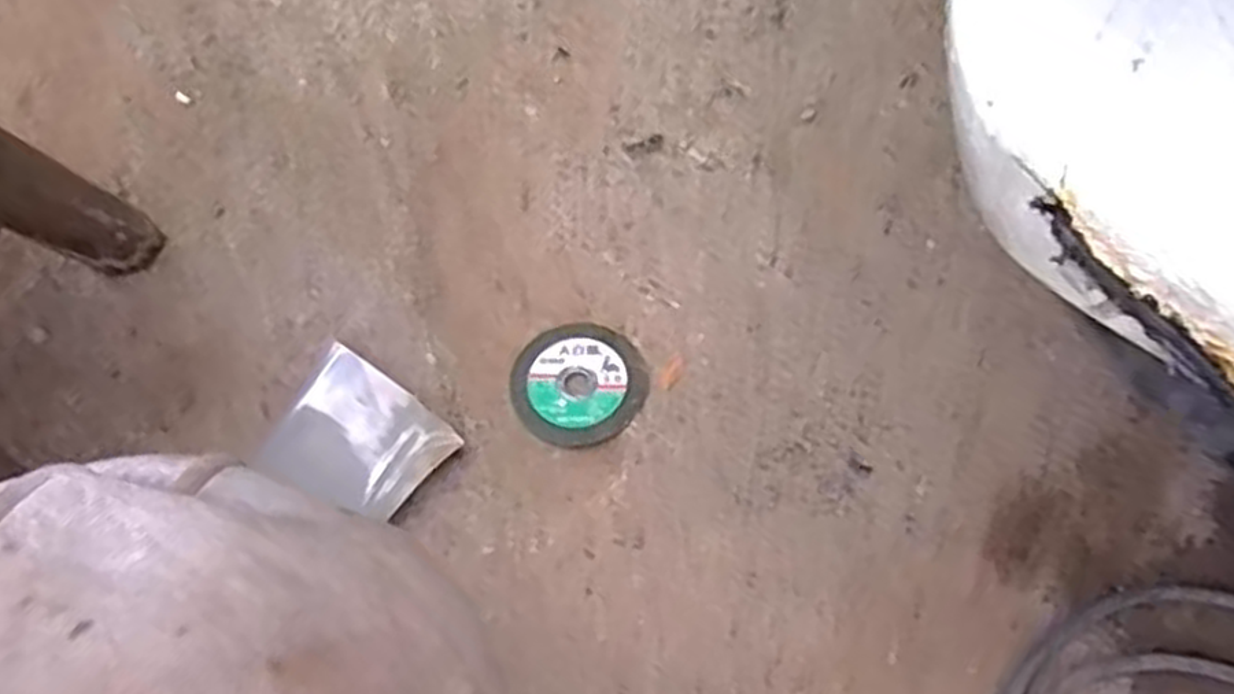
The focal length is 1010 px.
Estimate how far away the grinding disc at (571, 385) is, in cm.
65.5
